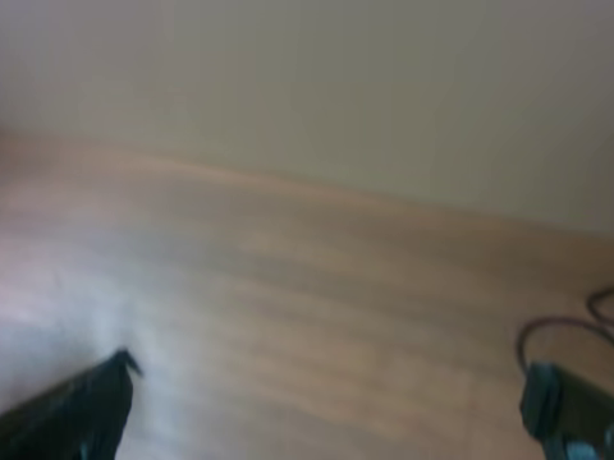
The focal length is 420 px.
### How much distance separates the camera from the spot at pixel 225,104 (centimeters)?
~69.4 centimeters

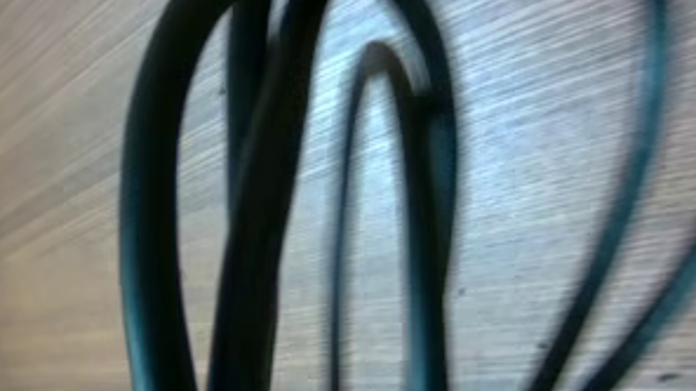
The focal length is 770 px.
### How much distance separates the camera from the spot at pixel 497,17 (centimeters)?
~30.5 centimeters

